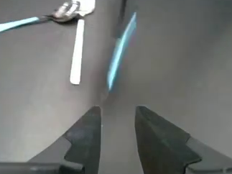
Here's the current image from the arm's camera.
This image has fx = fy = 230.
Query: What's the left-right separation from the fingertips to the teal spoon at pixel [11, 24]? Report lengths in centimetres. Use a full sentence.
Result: The left/right gap between the gripper fingers and the teal spoon at pixel [11, 24] measures 14.9 cm left.
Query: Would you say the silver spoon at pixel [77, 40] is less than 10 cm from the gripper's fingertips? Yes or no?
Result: No.
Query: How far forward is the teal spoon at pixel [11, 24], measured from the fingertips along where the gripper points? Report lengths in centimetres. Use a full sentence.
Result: Looking down the gripper's axis, the fingertips are behind the teal spoon at pixel [11, 24] by 28.7 cm.
